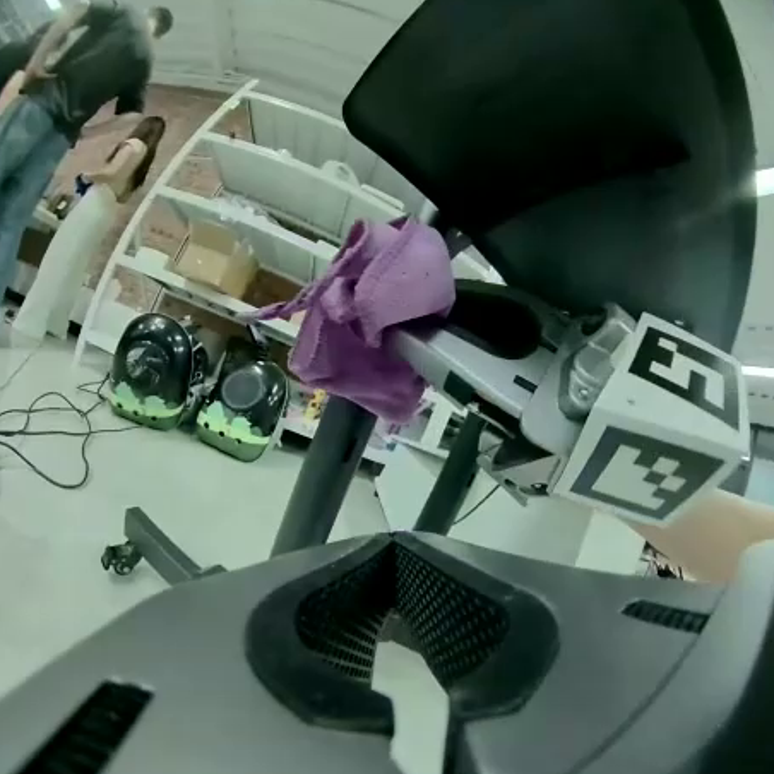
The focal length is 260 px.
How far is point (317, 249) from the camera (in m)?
1.123
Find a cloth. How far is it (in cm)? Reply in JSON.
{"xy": [391, 274], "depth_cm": 10.9}
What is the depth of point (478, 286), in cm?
15.6
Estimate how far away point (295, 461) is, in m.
1.213
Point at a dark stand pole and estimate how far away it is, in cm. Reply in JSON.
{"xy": [338, 444], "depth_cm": 22.0}
